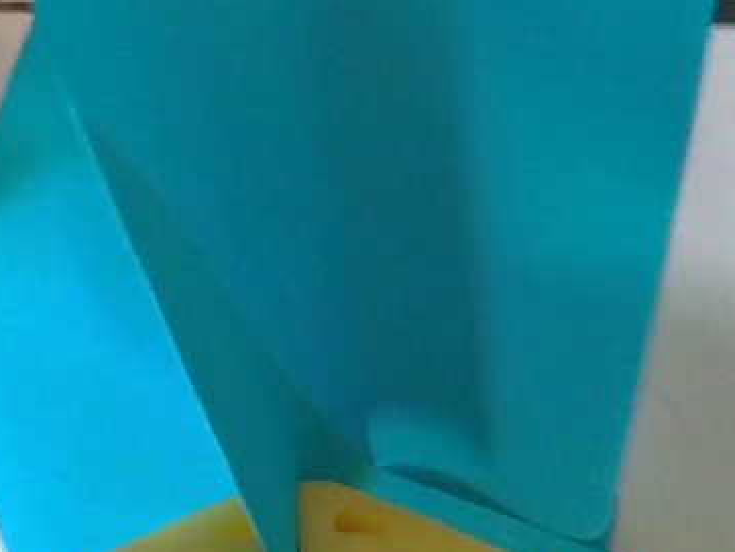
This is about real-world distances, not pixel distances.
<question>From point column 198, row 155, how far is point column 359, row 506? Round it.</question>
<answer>2 inches</answer>
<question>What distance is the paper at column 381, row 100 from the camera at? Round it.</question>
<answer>5 inches</answer>
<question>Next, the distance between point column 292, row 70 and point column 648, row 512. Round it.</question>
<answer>3 inches</answer>
